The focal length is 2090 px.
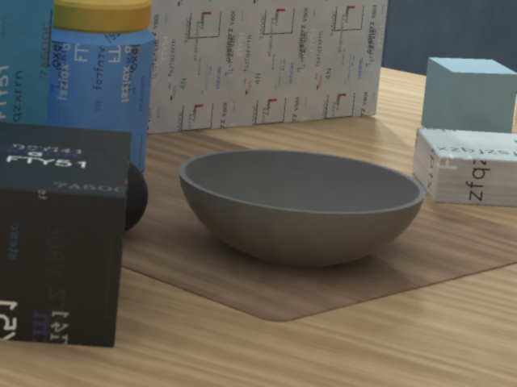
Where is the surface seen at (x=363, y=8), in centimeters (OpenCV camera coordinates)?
(6.6, -11.7, 132.1)

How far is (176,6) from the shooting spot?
123.0cm

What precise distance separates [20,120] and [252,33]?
27.3cm

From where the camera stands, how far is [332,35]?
51.62 inches

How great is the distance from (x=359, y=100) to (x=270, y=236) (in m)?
0.379

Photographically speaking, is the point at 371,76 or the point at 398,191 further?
the point at 371,76

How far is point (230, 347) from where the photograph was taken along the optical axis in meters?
0.881

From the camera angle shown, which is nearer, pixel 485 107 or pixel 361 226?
pixel 361 226

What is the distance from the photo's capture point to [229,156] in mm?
1063

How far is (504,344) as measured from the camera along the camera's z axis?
0.918 meters

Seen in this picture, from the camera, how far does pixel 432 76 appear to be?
1324 millimetres

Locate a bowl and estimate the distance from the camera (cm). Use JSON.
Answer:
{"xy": [303, 192], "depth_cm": 107.3}

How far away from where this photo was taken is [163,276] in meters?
0.967

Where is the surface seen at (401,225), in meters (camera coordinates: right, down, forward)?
(0.068, 0.015, 0.993)

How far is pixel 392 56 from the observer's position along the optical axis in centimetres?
272.3

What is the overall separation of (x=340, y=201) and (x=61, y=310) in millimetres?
244

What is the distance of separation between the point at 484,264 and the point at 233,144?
0.246 m
